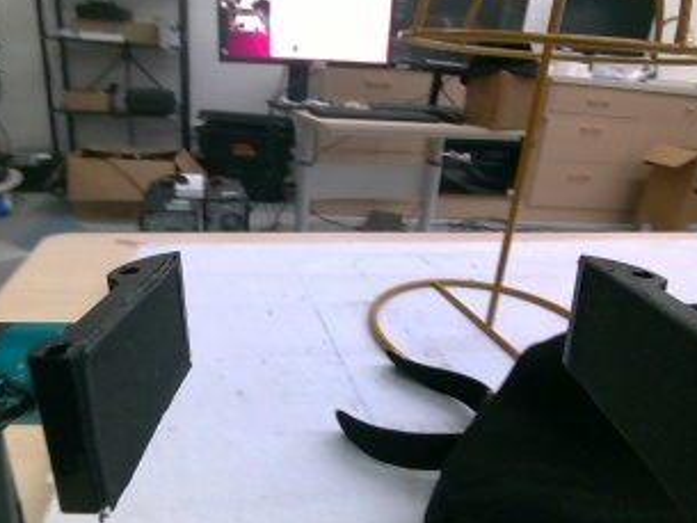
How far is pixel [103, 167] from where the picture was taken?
227 cm
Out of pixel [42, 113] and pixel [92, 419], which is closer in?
pixel [92, 419]
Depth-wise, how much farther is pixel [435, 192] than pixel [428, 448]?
193 cm
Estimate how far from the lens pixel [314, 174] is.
195 cm
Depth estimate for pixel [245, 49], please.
161 cm
